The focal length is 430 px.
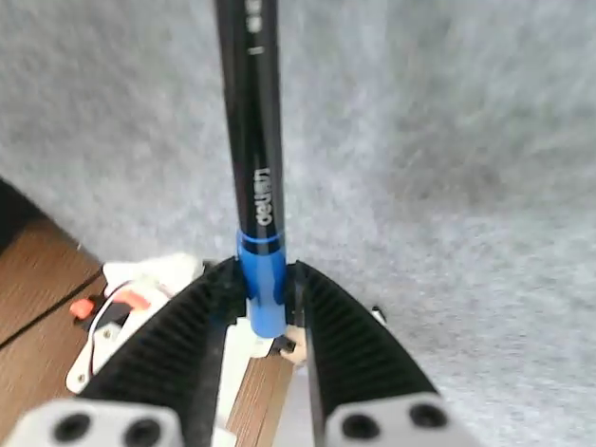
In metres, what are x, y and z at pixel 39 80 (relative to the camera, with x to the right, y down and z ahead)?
(-0.090, -0.050, 0.148)

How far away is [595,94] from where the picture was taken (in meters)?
0.099

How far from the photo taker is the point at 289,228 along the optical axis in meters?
0.174

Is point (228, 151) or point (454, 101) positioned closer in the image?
point (454, 101)

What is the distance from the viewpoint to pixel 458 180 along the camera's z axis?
0.429 ft

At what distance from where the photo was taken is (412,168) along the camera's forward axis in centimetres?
13.2

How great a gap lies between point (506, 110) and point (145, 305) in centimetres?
19.9

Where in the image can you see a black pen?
(250, 138)

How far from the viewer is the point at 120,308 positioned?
0.783ft

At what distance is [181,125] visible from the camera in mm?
146

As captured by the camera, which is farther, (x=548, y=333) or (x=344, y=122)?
(x=548, y=333)

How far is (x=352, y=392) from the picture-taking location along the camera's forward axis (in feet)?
0.280

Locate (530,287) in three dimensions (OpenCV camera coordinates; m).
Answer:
(0.085, 0.023, 0.160)

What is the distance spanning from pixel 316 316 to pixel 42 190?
16.4 centimetres

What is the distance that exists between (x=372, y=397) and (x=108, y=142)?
13.5cm

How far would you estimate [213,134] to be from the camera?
145 millimetres

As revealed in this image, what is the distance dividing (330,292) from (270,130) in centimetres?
4.8

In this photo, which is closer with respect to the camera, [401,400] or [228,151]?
[401,400]
